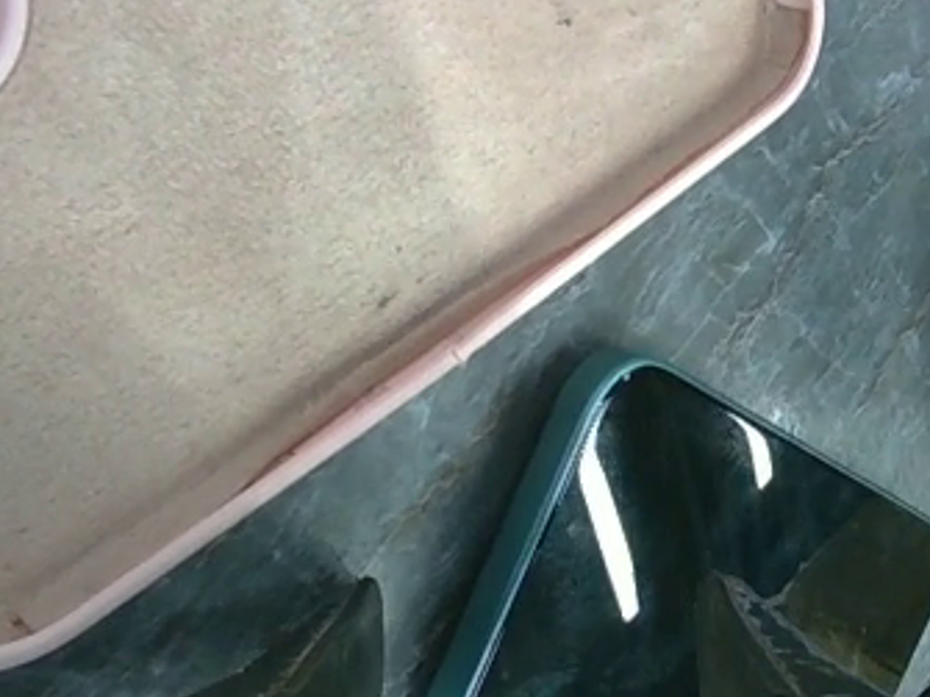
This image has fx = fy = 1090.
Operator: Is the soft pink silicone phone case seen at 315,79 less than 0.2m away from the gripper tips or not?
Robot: Yes
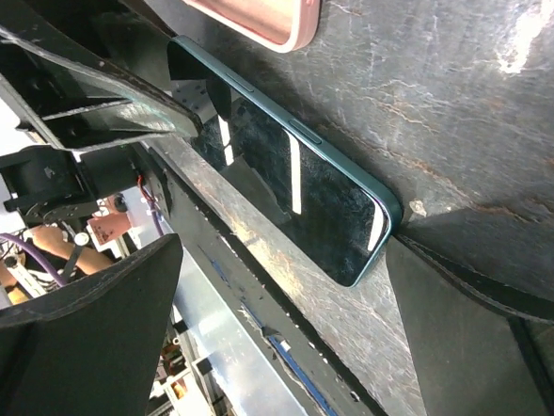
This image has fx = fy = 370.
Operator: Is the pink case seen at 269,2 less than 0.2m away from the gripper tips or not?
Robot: Yes
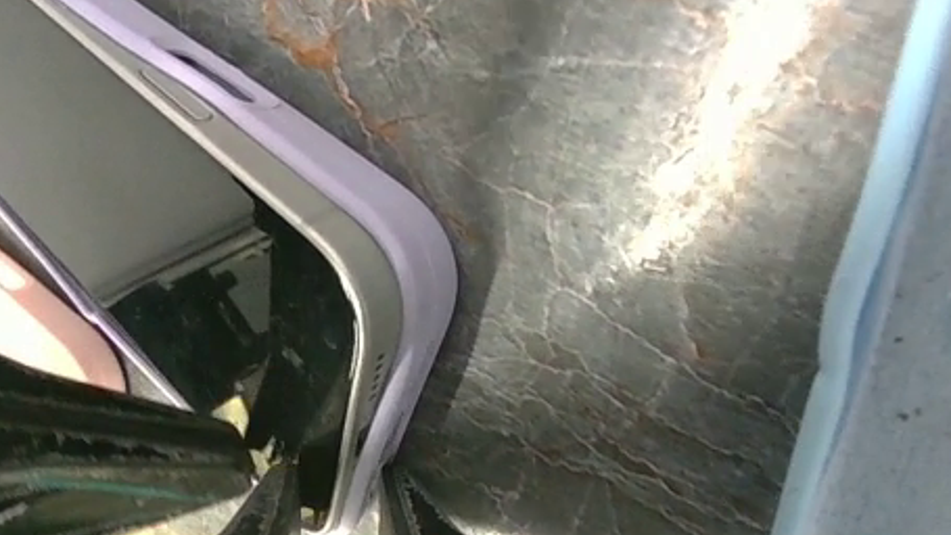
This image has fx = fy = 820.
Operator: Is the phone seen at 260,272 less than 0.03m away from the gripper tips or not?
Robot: No
